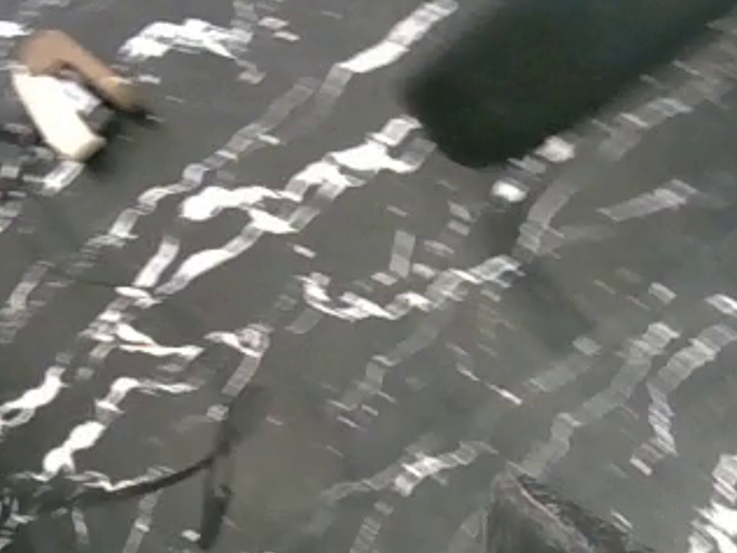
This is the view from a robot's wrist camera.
Less than 60 centimeters between the lens and the surface at (x=64, y=418)?
Answer:
Yes
Less than 90 centimeters between the lens and the surface at (x=99, y=325)?
Answer:
Yes
Less than 48 centimeters between the lens and the surface at (x=593, y=486)?
Answer:
Yes
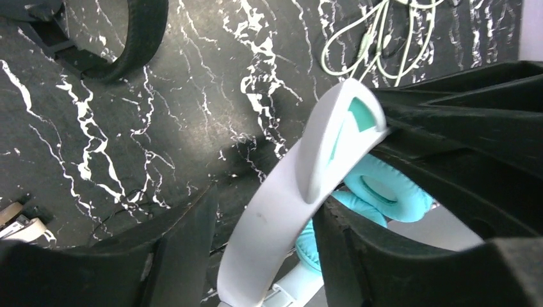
Less than 27 centimeters between the lens and the surface at (x=279, y=222)?
Answer:
Yes
Less than 20 centimeters between the lens and the surface at (x=450, y=75)?
Answer:
Yes
Less than 6.2 centimeters between the lens and the surface at (x=323, y=167)?
Answer:
No
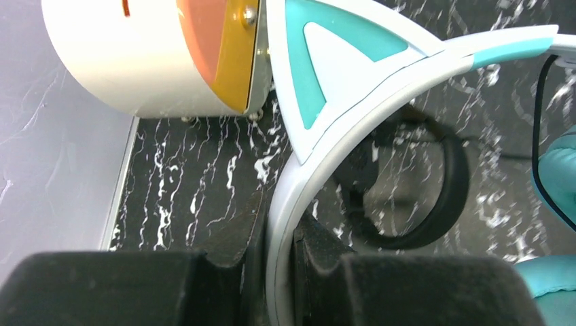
Less than 73 centimeters between the lens and the surface at (x=21, y=28)?
Answer:
Yes
Less than 7 centimeters between the lens and the surface at (x=252, y=219)?
Answer:
No
Less than 20 centimeters between the lens and the surface at (x=283, y=64)?
Answer:
Yes
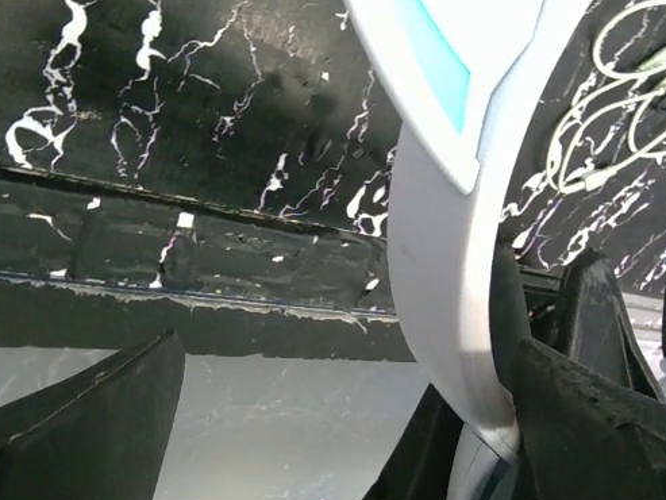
Less than 90 centimeters between the lens and the surface at (x=219, y=497)?
Answer:
Yes
Less than 20 centimeters between the lens and the surface at (x=384, y=253)?
Answer:
No
Less than 4 centimeters between the lens and the surface at (x=378, y=15)?
Answer:
No
